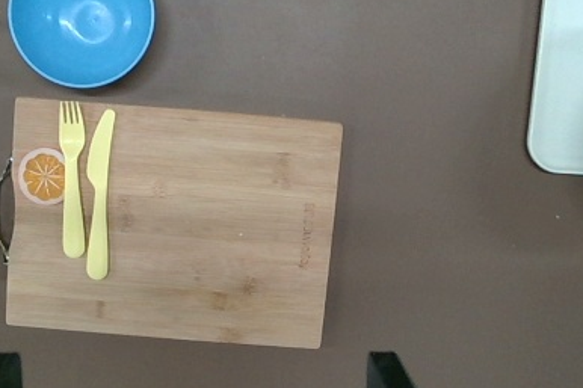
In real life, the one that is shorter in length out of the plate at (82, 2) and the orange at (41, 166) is the orange.
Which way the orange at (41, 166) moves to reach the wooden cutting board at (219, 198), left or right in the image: right.
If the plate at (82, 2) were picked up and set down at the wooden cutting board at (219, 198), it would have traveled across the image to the right.
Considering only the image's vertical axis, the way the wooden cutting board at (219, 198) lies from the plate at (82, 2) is down.
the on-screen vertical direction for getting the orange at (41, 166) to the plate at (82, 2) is up
